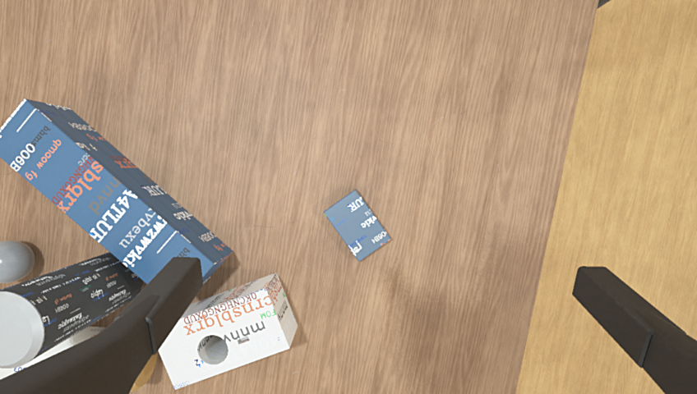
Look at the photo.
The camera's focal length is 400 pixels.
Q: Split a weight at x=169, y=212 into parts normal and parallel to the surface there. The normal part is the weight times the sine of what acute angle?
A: 0°.
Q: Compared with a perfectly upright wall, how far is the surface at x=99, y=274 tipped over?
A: 0°.
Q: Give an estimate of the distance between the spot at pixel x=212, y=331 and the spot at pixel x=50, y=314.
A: 11.9 centimetres.
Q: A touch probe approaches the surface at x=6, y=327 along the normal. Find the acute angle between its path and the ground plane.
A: 90°.
